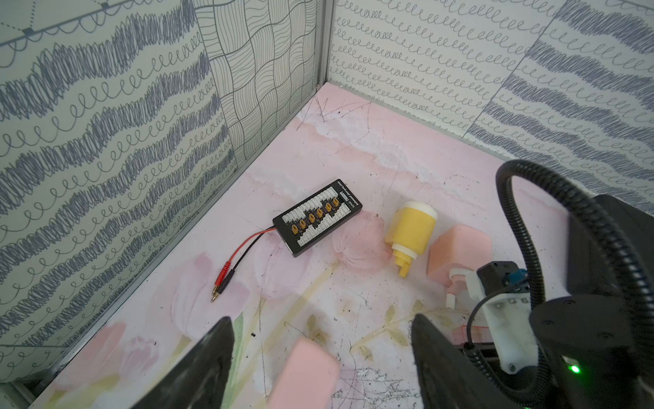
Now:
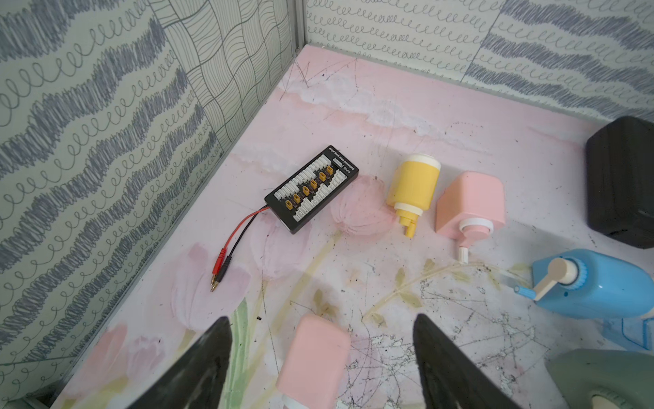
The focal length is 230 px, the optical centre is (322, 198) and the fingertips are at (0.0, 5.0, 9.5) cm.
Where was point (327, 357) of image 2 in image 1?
[318, 381]
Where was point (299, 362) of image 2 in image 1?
[291, 382]
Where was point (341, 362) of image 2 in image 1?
[329, 389]
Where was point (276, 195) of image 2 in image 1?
[284, 218]
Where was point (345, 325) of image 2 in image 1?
[333, 353]
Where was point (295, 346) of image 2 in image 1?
[288, 365]
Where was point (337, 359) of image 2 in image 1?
[326, 385]
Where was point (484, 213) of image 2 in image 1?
[472, 265]
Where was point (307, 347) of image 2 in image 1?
[299, 370]
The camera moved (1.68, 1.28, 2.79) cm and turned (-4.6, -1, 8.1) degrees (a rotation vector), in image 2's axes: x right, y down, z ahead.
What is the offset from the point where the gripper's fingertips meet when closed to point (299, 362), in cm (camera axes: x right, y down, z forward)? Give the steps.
Same point in image 1: (291, 382)
Lens distortion: small, but non-square pixels can throw off triangulation
Estimated depth ≈ 20.4 cm
Right of the camera ≈ -2.0 cm
Down from the camera ≈ 13.6 cm
Offset = (right, down, depth) - fingertips = (-2.0, 13.6, 20.4) - (0.0, 5.0, 9.5) = (-2.0, 8.6, 10.9) cm
If I closed now, would that point be between the fingertips? no
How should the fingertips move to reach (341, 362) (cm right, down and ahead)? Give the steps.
Same point in image 1: (329, 389)
Lens distortion: small, but non-square pixels can throw off triangulation
Estimated depth ≈ 20.5 cm
Right of the camera ≈ 1.7 cm
Down from the camera ≈ 13.8 cm
Offset = (right, down, depth) - fingertips = (1.7, 13.8, 20.5) - (0.0, 5.0, 9.5) = (1.7, 8.8, 11.0) cm
If I closed now, would that point be between the fingertips? no
